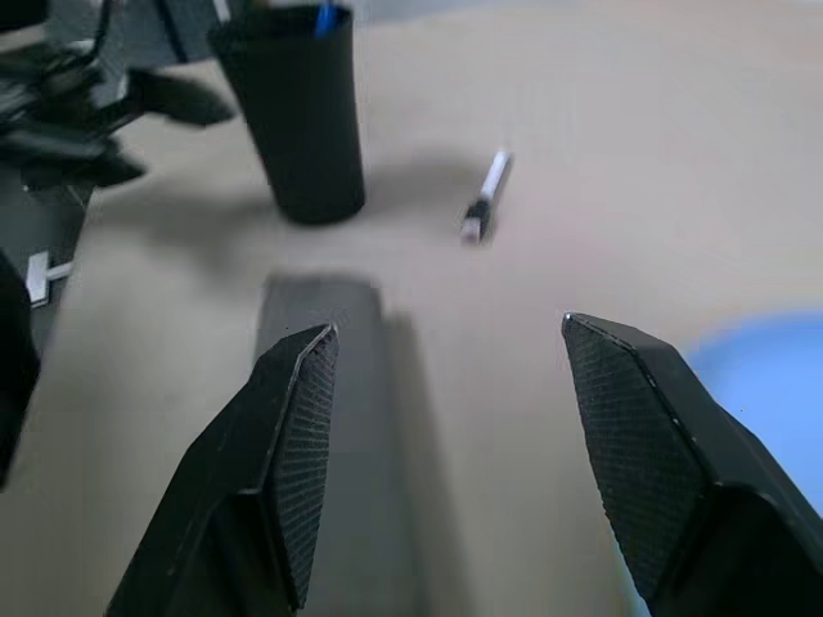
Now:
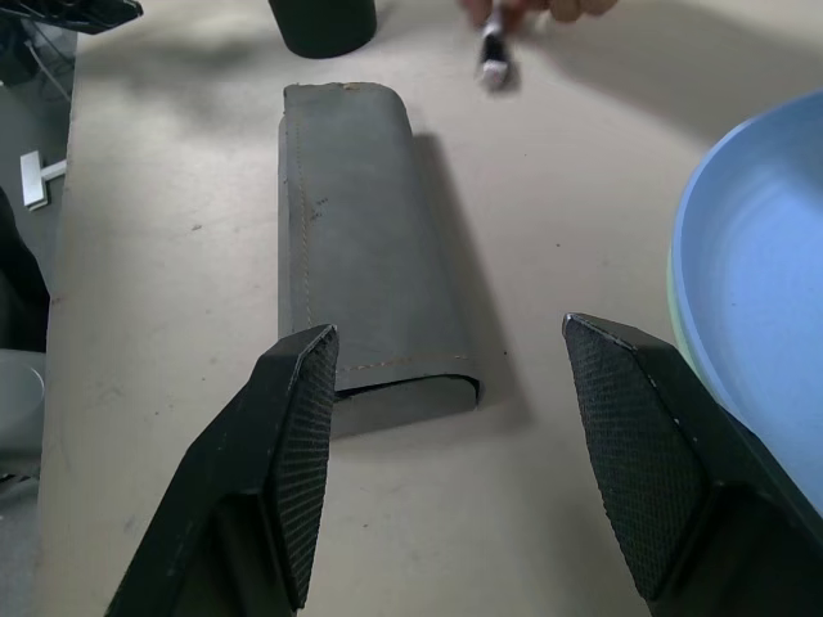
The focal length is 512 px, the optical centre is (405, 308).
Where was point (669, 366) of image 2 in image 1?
on the gripper
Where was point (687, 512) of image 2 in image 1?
on the gripper
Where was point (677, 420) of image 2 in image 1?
on the gripper
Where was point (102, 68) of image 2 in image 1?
[114, 220]
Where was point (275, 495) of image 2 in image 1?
on the gripper
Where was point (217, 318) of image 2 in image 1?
hidden
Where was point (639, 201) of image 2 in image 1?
hidden
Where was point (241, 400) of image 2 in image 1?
on the gripper
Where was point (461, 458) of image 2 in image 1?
out of view
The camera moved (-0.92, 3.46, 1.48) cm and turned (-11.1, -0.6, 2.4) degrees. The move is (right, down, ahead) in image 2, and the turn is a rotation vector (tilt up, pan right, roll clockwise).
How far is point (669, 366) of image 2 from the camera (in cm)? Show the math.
Same point in image 1: it moves with the camera, so can't triangulate
Estimated depth ≈ 7.3 cm
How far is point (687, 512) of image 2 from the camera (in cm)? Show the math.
Same point in image 1: it moves with the camera, so can't triangulate
Estimated depth ≈ 6.2 cm
